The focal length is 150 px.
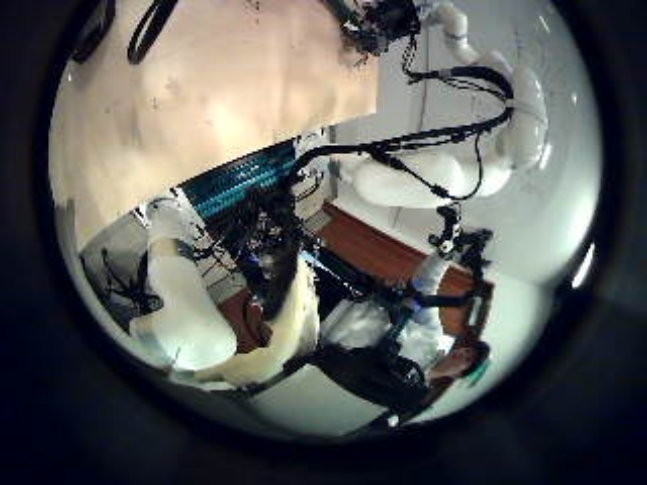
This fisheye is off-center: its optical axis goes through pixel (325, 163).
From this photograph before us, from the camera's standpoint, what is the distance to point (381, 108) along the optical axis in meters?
1.097

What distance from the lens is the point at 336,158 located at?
411 mm

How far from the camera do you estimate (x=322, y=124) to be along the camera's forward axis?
47.1 cm

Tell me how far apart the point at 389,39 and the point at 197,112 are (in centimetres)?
51.1

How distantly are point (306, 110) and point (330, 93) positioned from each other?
10.9 cm

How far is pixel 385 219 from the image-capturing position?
147.7 centimetres

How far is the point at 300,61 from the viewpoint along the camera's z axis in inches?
13.43

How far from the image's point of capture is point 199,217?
30.0 cm

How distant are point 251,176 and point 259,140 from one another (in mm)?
120

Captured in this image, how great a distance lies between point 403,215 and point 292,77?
55.85 inches

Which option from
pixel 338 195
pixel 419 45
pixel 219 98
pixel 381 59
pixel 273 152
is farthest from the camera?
pixel 338 195

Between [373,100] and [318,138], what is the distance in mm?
358

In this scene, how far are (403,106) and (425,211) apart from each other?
86.8 cm

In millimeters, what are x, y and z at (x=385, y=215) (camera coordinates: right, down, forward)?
(604, 522, 1456)

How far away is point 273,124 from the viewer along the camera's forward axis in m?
0.351

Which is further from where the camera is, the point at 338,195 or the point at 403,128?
the point at 338,195

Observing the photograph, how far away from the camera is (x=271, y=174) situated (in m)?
0.445

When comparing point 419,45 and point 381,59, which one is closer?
point 419,45

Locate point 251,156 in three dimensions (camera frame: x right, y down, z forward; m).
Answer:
(-0.195, -0.020, 0.380)

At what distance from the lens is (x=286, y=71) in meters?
0.325

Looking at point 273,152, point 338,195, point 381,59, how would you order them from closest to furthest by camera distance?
point 273,152 → point 381,59 → point 338,195

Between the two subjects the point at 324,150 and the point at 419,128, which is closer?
the point at 324,150

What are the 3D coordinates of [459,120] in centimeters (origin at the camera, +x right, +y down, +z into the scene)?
(83.4, -27.3, 73.0)
